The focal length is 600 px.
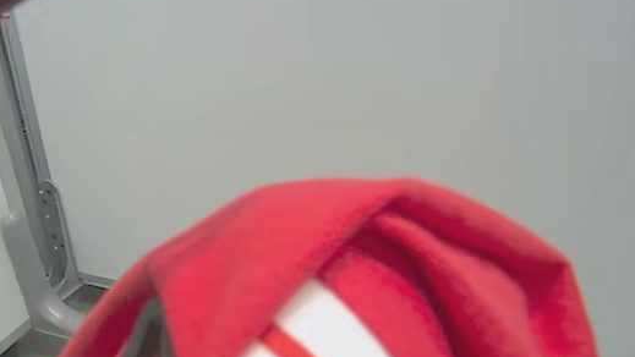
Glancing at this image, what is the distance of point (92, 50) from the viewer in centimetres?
78.5

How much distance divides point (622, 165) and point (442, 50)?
19.8 centimetres

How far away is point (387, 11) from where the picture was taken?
25.97 inches

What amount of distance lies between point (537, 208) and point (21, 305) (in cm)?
67.6

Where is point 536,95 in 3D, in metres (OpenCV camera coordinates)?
(0.198, -0.071, 0.648)

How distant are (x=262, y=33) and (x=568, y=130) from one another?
320mm

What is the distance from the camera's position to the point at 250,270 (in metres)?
0.091

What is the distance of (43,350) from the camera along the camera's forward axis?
0.885 metres

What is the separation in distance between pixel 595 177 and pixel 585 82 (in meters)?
0.093

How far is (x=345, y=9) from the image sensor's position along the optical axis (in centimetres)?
67.2

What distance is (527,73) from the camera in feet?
2.113

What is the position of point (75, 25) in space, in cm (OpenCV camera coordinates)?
(-30.9, -20.2, 77.9)

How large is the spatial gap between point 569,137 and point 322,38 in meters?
0.258

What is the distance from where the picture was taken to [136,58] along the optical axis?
768 mm

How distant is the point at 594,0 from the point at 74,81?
0.591 m

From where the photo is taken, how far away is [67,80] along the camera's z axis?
0.816 metres

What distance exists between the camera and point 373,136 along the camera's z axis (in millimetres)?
712

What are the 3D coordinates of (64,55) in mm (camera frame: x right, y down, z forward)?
(-336, -171, 802)
